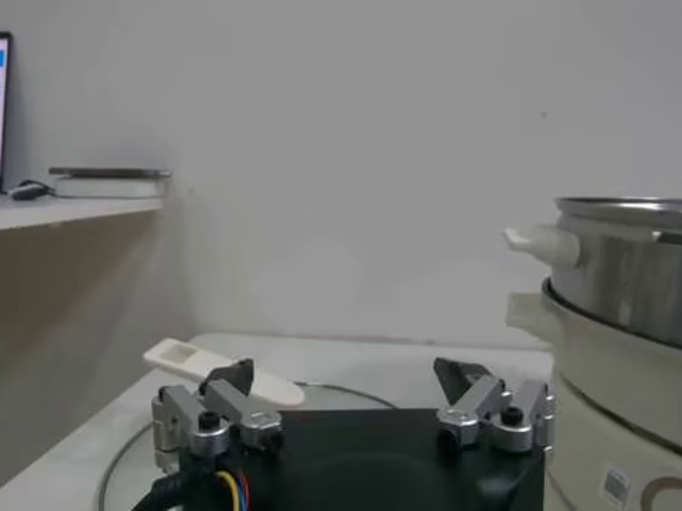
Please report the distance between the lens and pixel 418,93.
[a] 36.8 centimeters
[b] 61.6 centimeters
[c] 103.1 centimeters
b
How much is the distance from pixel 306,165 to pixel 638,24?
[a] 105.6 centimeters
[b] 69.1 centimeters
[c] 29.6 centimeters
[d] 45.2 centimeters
d
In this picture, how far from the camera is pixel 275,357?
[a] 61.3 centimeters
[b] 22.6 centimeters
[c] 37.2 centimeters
a
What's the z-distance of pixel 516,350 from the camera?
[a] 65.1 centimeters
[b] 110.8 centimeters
a
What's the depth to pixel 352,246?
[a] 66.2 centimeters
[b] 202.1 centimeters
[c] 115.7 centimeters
a
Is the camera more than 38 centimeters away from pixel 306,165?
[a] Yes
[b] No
a
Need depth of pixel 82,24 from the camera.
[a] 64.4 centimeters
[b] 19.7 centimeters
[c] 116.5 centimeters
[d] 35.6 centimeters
a
